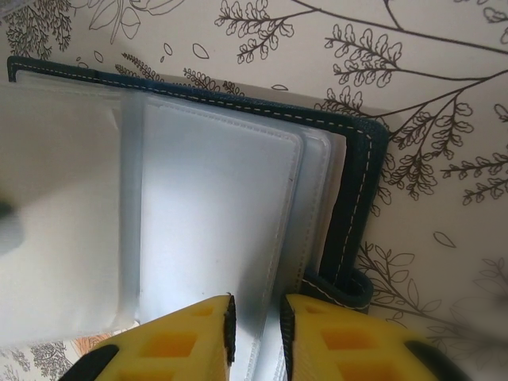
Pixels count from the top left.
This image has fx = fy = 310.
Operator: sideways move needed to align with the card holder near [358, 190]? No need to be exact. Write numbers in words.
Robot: One inch to the right.
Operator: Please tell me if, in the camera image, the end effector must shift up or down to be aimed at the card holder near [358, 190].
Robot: Up.
